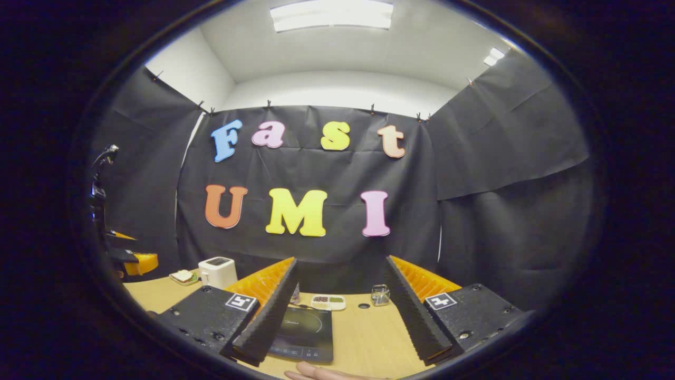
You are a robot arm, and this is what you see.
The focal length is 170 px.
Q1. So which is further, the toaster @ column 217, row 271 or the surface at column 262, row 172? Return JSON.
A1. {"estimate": "surface at column 262, row 172"}

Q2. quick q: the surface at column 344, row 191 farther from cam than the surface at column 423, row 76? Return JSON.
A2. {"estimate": false}

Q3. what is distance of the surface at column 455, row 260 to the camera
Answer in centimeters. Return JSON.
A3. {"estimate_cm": 73.5}

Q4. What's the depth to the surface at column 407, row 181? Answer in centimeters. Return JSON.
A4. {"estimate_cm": 105.4}

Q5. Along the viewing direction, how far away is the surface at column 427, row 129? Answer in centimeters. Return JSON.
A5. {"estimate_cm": 113.9}

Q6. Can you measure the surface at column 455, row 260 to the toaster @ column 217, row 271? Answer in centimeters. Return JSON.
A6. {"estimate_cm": 126.1}

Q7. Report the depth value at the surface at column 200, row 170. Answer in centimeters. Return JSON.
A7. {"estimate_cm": 98.8}

